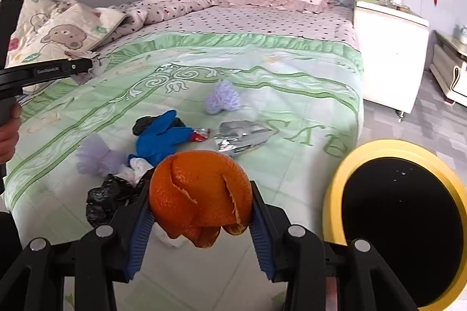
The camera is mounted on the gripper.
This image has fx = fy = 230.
Is the 7 centimeters finger gap too small to fit the silver foil wrapper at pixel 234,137?
1) No
2) Yes
Answer:
1)
In camera terms, the target is the blue glove at pixel 157,142: what left/right, up/down and forward/back move should the silver foil wrapper at pixel 234,137 make to get there?
1) left by 11.2 centimeters / down by 0.8 centimeters / forward by 1.2 centimeters
2) right by 11.2 centimeters / down by 0.8 centimeters / forward by 1.2 centimeters
Answer:
1)
